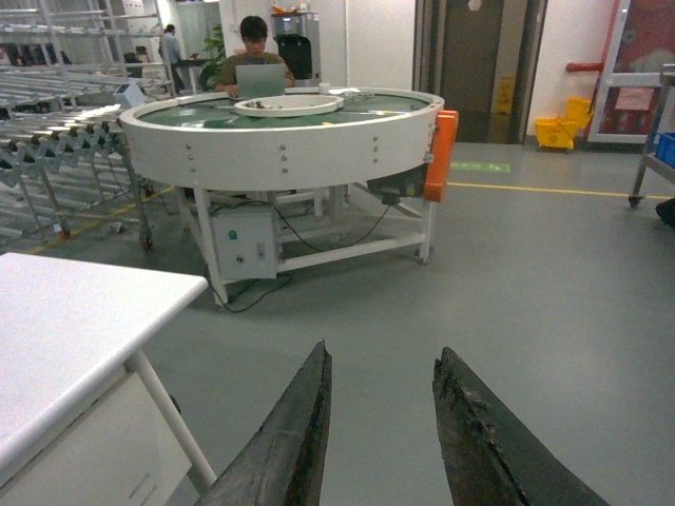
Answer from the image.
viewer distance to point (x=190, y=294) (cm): 71
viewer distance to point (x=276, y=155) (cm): 162
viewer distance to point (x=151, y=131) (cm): 170
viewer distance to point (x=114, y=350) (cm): 57
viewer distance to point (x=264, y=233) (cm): 183
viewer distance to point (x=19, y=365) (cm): 56
